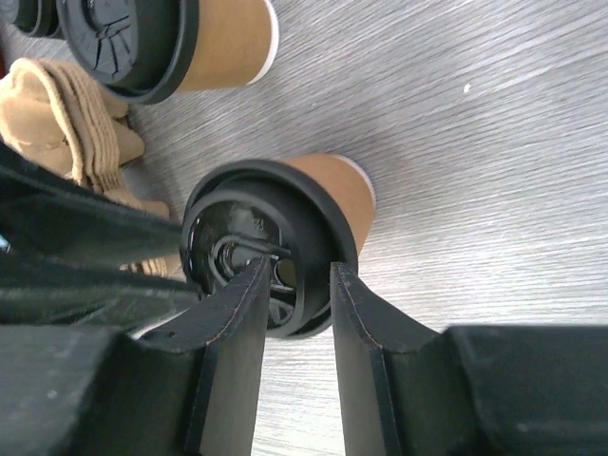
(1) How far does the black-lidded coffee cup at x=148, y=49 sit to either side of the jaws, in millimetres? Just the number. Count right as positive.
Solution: -69
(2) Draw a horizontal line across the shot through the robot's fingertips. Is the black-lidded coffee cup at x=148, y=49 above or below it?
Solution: above
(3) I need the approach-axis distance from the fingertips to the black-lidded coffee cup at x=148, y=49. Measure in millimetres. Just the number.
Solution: 88
